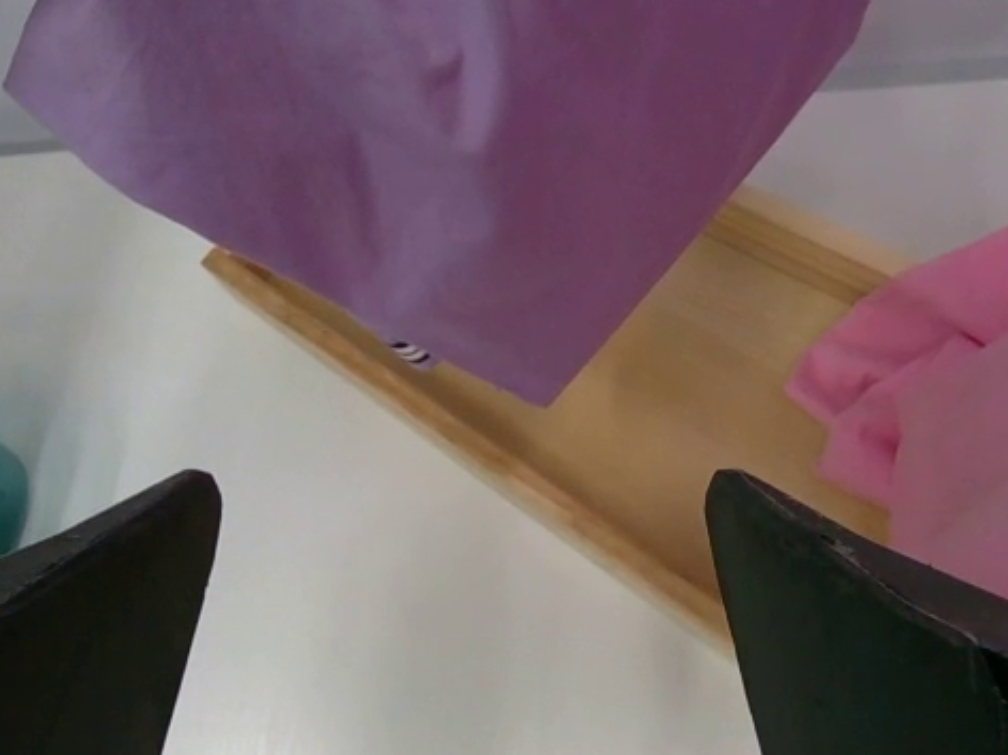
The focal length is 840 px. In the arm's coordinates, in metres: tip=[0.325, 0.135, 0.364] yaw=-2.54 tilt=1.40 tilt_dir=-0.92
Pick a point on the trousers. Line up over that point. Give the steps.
Trousers: at (459, 88)
Going straight down, the gripper lands at: (626, 724)
Error right in the image ≈ -0.005 m
Error up in the image ≈ 0.121 m
Image right, in the arm's axes = (cos(yaw), sin(yaw)) = (cos(-2.54), sin(-2.54)) = (-0.824, -0.566)
Image up, in the arm's axes = (-sin(yaw), cos(yaw)) = (0.566, -0.824)
Move = error right × image right + error up × image up = -0.005 × (-0.824, -0.566) + 0.121 × (0.566, -0.824) = (0.073, -0.097) m
Goal = tip + move = (0.325, 0.135) + (0.073, -0.097) = (0.398, 0.038) m
Length of the move = √(0.073² + (-0.097)²) = 0.121 m
Already lined up (within 0.02 m)? 0.121 ≥ 0.02, so no
